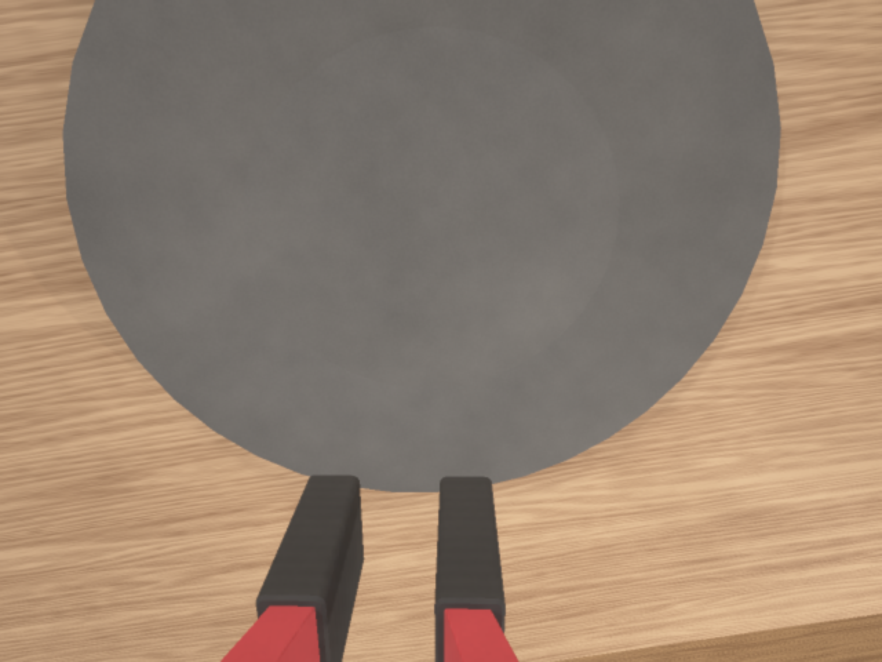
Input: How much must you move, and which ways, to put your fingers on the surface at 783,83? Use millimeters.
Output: right: 123 millimetres, up: 89 millimetres and forward: 122 millimetres
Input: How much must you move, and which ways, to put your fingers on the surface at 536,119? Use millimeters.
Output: right: 38 millimetres, up: 77 millimetres and forward: 111 millimetres
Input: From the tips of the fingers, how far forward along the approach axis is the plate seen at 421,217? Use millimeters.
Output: 114 millimetres
